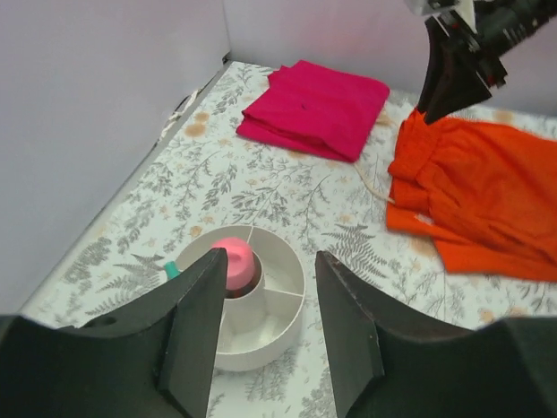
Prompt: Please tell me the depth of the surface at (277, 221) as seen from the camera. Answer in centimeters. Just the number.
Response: 52.8

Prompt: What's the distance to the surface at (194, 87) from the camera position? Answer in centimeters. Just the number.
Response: 75.1

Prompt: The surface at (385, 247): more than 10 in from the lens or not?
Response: Yep.

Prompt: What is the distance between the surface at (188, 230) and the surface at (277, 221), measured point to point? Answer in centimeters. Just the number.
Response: 13.1

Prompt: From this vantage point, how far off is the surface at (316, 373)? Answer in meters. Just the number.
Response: 0.394

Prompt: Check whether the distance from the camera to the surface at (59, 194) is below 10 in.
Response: Nope.

